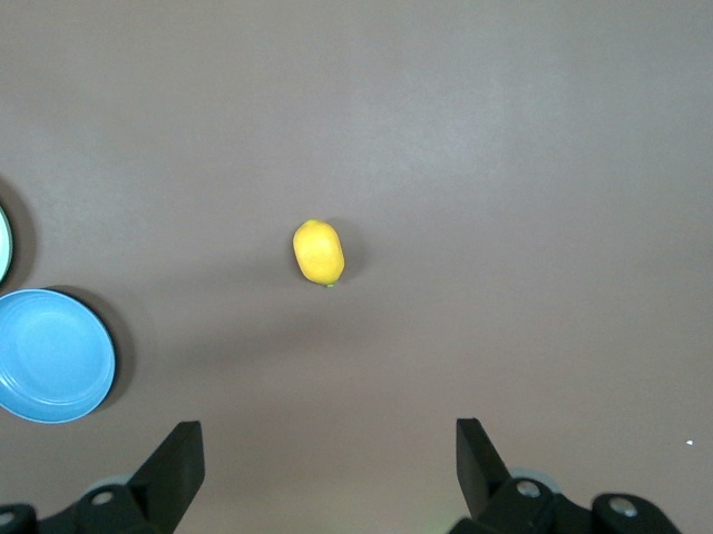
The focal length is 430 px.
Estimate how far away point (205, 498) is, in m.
0.657
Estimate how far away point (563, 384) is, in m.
0.618
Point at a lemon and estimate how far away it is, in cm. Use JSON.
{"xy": [315, 241], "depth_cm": 53.4}
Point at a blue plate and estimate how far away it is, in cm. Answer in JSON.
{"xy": [58, 362], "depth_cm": 60.9}
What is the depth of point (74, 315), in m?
0.597
